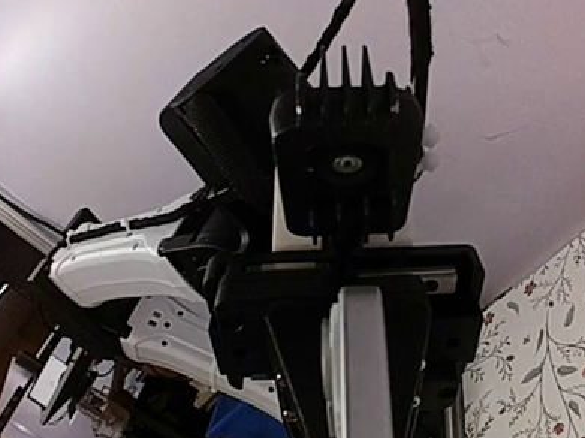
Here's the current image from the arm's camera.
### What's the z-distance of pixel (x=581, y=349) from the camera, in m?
~0.396 m

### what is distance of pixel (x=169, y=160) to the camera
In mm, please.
~619 mm

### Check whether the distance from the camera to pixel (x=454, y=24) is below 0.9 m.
yes

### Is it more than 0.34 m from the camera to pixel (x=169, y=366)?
yes

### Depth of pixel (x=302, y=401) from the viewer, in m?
~0.142 m

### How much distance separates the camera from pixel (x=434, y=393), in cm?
~18.6 cm

